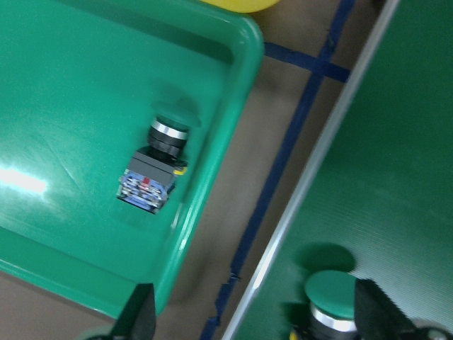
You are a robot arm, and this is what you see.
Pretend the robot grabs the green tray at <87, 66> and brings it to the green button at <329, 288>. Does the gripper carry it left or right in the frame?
right
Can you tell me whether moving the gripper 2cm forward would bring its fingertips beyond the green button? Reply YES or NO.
NO
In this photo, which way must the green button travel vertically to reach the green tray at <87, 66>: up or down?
up
